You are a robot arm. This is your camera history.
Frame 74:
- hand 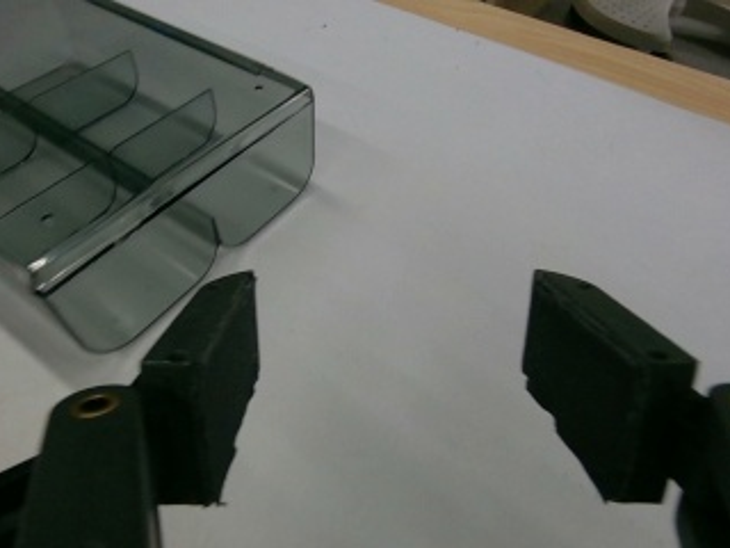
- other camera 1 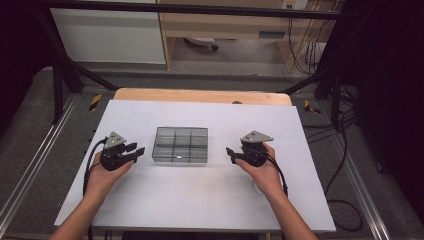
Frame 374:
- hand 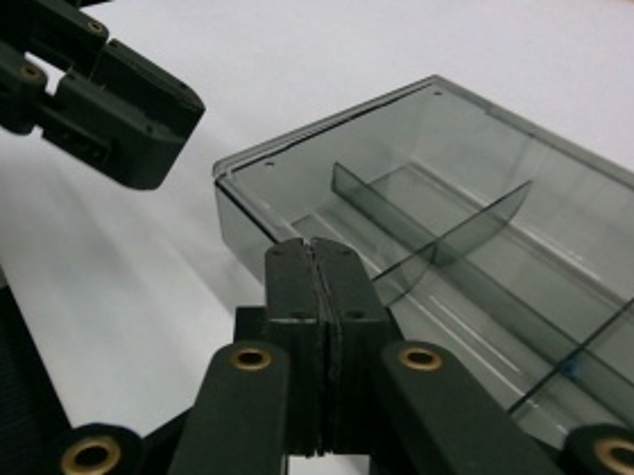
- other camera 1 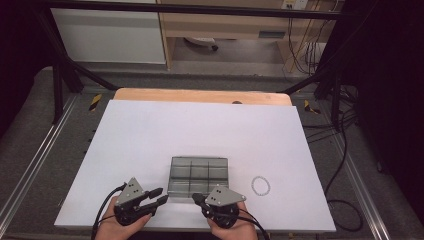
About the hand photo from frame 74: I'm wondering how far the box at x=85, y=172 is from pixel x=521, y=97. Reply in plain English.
Pixel x=521, y=97 and the box at x=85, y=172 are 9.0 inches apart.
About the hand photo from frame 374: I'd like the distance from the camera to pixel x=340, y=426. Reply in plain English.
Pixel x=340, y=426 is at a depth of 3.1 inches.
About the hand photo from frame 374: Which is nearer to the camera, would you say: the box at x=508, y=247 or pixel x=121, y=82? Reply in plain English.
When the box at x=508, y=247 and pixel x=121, y=82 are compared by distance to the camera, the closer is pixel x=121, y=82.
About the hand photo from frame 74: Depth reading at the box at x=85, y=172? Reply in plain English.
In camera coordinates, the box at x=85, y=172 has a depth of 8.9 inches.
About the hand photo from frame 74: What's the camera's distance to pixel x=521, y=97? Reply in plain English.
Pixel x=521, y=97 appears at a camera distance of 11.0 inches.
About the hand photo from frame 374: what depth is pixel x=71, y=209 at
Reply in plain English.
Pixel x=71, y=209 appears at a camera distance of 9.1 inches.
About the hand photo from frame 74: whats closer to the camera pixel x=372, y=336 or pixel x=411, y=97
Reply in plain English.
Comparing pixel x=372, y=336 and pixel x=411, y=97, the smaller distance from the camera belongs to pixel x=372, y=336.
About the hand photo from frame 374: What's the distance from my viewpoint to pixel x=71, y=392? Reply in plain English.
Measured from the camera, pixel x=71, y=392 is 6.5 inches away.
